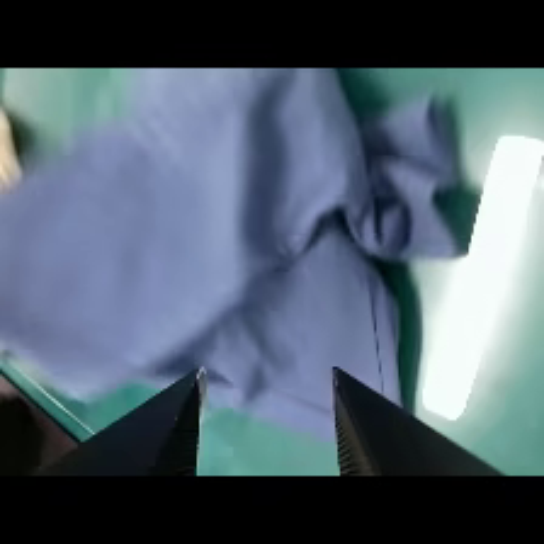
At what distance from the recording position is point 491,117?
293 millimetres

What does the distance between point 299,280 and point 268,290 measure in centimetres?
2.4

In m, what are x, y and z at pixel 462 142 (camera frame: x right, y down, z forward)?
(0.123, -0.087, 0.304)

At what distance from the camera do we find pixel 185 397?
5.67 inches

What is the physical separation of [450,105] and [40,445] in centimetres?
56.4

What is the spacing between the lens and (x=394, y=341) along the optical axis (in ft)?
1.087

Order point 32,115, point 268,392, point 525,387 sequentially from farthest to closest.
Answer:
point 32,115 → point 268,392 → point 525,387

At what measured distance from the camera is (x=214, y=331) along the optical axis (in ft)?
1.336

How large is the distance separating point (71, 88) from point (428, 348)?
0.434m

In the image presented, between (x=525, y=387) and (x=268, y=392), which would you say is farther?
(x=268, y=392)

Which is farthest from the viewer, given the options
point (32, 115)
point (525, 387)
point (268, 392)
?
point (32, 115)

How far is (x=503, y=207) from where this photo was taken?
292 millimetres

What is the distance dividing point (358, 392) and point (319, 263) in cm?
22.2

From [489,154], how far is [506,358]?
0.355 feet

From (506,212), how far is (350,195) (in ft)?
0.270

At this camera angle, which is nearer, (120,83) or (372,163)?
(372,163)

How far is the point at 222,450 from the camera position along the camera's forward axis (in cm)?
44.4

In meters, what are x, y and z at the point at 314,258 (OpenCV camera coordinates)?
(0.051, -0.028, 0.363)

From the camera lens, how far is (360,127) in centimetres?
33.7

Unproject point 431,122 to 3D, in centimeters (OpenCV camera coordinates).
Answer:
(10.6, -9.8, 30.4)

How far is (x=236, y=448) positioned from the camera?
17.06 inches

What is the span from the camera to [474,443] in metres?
0.309
